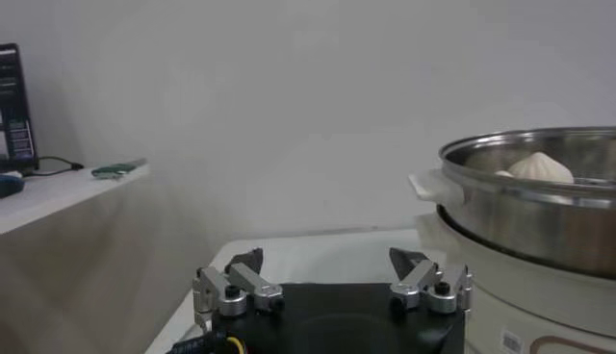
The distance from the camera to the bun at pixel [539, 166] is 40.4 centimeters.
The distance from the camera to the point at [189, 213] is 73.9 centimeters.
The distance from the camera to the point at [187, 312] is 49.0 centimeters.
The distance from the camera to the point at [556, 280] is 25.9 centimeters.
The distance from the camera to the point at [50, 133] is 71.4 centimeters.
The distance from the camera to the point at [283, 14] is 60.8 centimeters.
